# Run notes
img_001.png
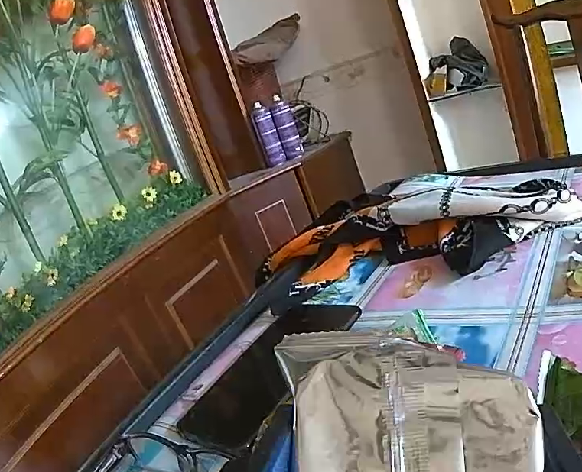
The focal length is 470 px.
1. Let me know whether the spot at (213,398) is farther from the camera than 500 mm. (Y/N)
N.
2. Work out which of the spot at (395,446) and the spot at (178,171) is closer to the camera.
The spot at (395,446).
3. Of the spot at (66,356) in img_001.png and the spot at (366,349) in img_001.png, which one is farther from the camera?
The spot at (66,356) in img_001.png.
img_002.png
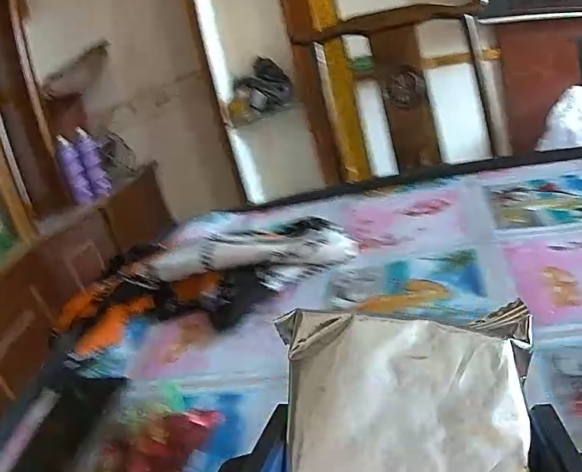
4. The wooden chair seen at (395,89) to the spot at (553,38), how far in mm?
741 mm.
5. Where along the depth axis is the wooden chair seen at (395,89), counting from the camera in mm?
1051 mm.
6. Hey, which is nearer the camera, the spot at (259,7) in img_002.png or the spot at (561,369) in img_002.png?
The spot at (561,369) in img_002.png.
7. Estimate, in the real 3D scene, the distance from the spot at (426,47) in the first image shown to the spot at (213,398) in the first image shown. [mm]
1445 mm.
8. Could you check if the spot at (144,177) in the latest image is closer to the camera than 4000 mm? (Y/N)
Y.
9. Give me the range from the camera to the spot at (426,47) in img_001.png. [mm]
1457 mm.
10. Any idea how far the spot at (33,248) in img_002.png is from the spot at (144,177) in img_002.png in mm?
542 mm.
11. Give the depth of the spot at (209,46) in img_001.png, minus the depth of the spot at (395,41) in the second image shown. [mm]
534 mm.
